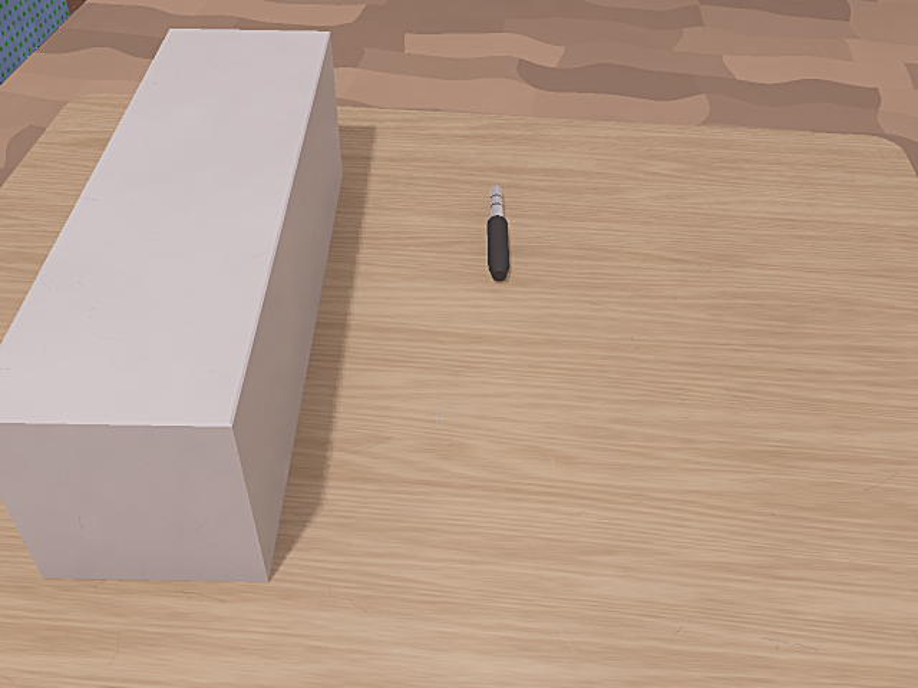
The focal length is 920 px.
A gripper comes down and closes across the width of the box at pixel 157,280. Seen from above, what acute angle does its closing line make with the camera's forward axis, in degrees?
89°.
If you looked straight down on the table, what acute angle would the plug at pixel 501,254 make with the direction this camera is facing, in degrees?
0°.
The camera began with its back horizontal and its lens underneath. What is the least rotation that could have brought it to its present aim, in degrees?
46°.
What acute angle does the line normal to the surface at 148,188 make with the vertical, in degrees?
0°.
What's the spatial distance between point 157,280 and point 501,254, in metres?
0.178 m.
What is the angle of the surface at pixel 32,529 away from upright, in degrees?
0°.
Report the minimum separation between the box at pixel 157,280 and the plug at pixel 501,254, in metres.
0.078 m.
